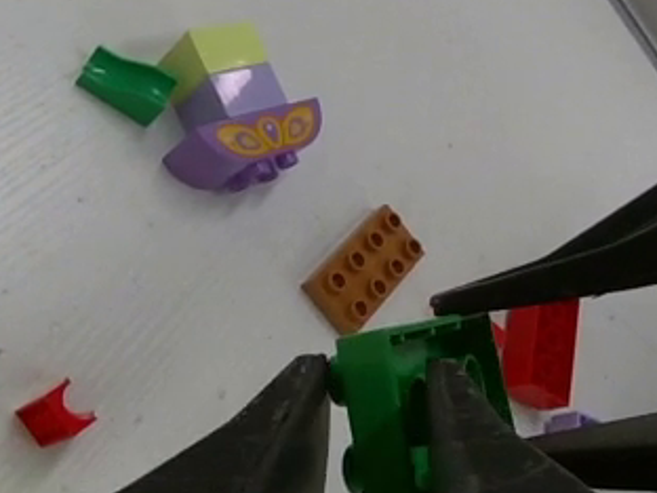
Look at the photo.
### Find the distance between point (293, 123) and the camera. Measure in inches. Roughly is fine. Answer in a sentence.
The z-distance from the camera to point (293, 123) is 14 in.

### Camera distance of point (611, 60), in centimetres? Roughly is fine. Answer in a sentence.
The distance between the lens and point (611, 60) is 57 cm.

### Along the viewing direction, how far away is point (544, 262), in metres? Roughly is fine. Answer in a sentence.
Seen from the camera, point (544, 262) lies at a depth of 0.16 m.

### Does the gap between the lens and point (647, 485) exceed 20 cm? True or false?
false

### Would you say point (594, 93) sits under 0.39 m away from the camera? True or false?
false

